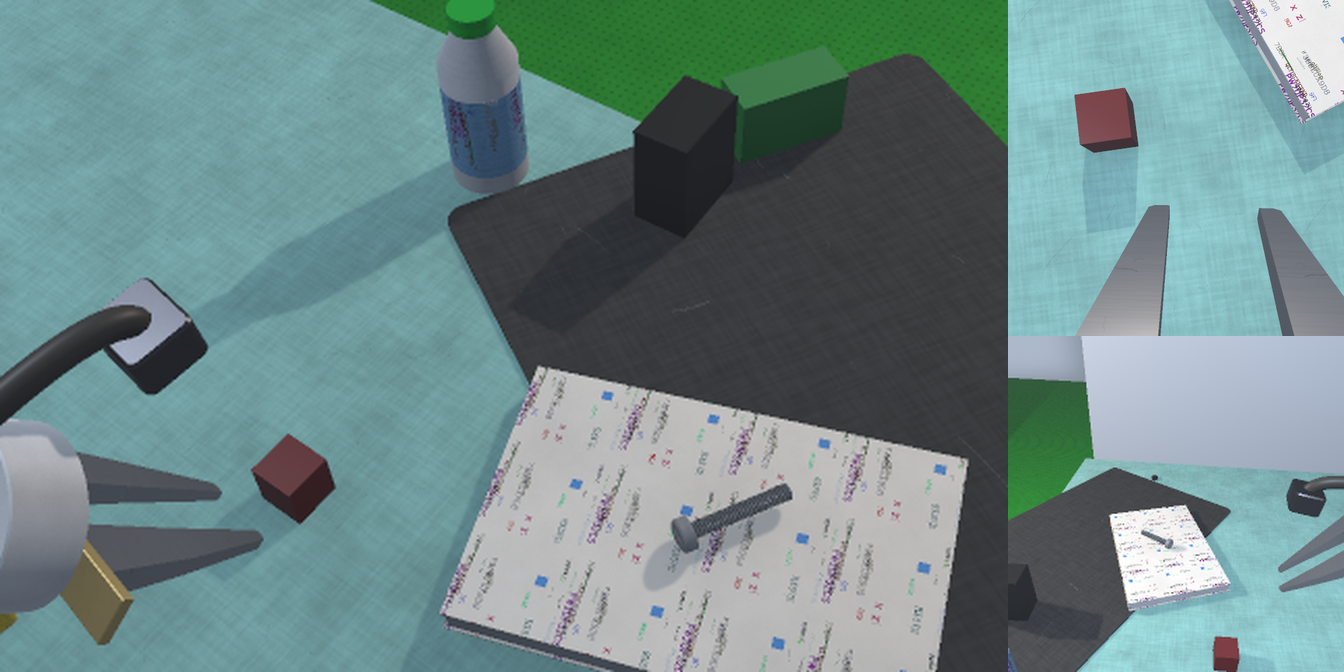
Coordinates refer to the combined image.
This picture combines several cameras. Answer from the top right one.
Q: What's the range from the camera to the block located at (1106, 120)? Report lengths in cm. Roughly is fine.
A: 20 cm.
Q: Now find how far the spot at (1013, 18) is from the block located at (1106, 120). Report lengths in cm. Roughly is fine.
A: 11 cm.
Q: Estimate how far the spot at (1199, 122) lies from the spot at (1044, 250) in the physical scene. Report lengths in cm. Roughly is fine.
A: 13 cm.
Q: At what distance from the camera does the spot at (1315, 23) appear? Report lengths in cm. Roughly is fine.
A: 21 cm.
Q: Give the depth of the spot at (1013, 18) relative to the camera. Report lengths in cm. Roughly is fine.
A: 24 cm.
